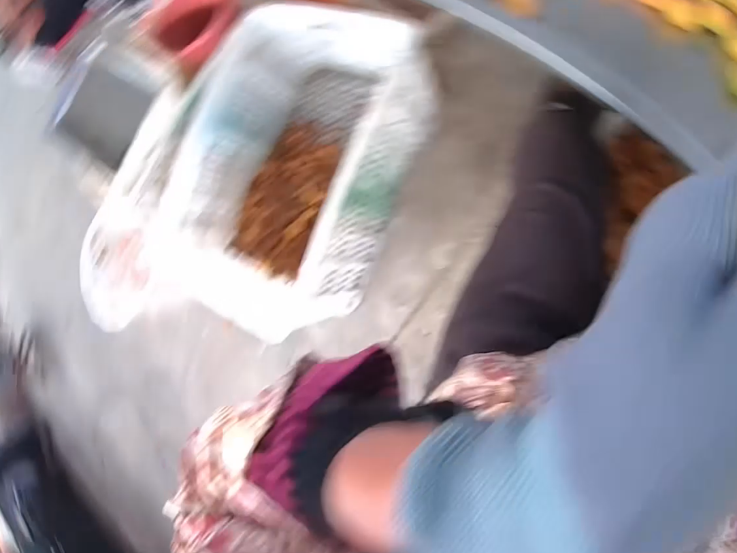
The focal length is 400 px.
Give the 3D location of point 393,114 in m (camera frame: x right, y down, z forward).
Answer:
(0.034, -0.254, 0.596)

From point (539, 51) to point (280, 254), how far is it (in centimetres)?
66.2

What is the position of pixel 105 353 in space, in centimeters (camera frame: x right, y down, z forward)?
(-96.6, 25.6, 121.4)

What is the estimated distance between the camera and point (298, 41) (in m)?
0.712

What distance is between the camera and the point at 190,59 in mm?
629

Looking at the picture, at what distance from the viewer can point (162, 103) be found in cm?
65.7

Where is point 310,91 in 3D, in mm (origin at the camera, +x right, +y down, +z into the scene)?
(-148, -442, 888)

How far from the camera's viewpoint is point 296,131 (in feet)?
2.804

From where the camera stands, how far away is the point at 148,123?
67.3 cm

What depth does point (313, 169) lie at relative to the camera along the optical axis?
831mm

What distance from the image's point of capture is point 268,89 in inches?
29.75

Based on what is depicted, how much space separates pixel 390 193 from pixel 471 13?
362 mm

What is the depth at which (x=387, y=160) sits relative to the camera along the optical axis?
0.652 m

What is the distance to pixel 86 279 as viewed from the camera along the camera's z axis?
85.0cm
